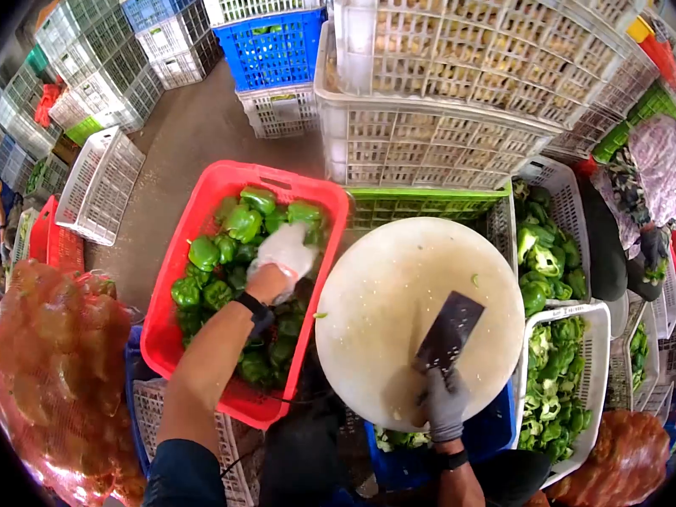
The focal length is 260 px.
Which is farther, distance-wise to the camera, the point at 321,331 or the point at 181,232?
the point at 181,232

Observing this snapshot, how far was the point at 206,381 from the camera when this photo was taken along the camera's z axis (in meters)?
0.28

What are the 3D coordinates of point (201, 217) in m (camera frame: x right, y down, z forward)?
(-0.398, -0.098, 0.675)

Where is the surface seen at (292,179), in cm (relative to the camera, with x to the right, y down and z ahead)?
(-11.6, -18.4, 62.7)

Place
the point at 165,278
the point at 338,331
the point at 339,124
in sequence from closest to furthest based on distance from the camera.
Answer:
the point at 339,124 → the point at 338,331 → the point at 165,278

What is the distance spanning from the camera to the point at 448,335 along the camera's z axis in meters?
0.43

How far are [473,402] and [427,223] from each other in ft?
1.37

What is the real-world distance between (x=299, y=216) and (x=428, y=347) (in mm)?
436

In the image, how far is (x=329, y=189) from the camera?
1.986 feet

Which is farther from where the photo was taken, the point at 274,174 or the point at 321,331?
the point at 274,174

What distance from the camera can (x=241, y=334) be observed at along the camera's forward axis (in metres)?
0.35

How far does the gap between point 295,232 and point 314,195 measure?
21.1 cm

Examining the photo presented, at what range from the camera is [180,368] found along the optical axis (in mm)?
260

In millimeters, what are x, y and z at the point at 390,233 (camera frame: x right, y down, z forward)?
(113, -43, 550)

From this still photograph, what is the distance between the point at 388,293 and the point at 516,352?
34.3 centimetres

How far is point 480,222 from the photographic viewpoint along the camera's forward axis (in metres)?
0.76

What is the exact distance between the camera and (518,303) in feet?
1.61

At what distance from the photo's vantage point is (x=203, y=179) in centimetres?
63.6

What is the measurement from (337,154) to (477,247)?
37.4cm

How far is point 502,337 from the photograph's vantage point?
0.47m

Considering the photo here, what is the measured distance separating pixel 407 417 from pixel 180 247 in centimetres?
68.0

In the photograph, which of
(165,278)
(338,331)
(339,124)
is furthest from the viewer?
(165,278)

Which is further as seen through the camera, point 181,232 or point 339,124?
point 181,232
